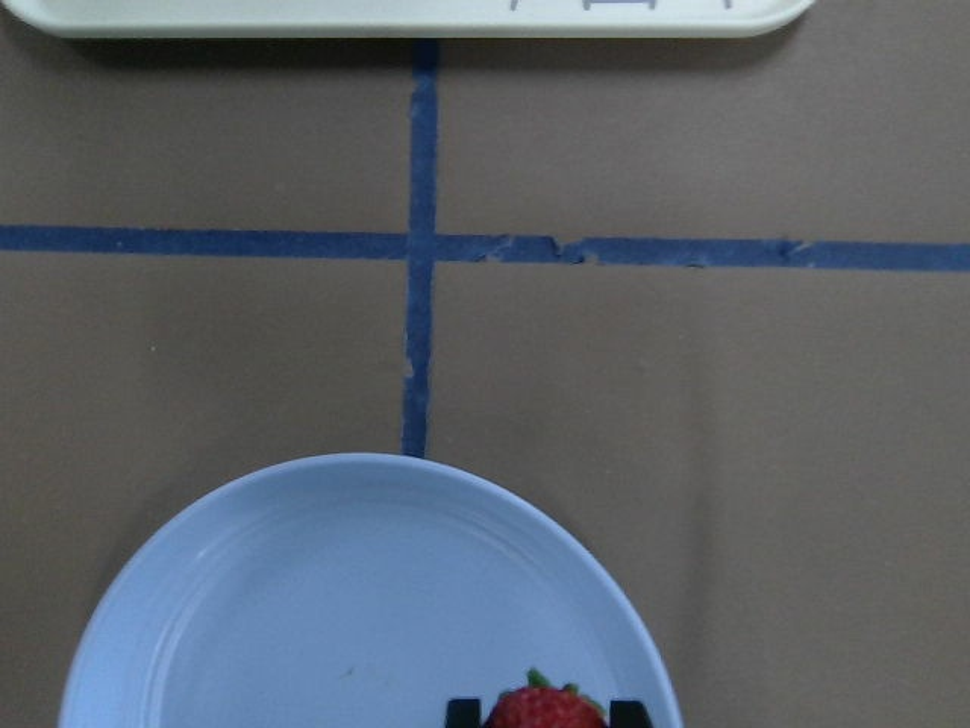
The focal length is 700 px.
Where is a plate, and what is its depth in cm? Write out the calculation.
Location: (362, 607)
Opposite edges: (108, 590), (620, 590)
Apparent size = 620 - 108 = 512 px
True size: about 16.6 cm
Depth = focal length * true size / apparent size = 700 * 16.6 / 512 = 22.7 cm
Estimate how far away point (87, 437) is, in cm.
25.8
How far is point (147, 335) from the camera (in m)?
0.258
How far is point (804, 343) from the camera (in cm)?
24.1
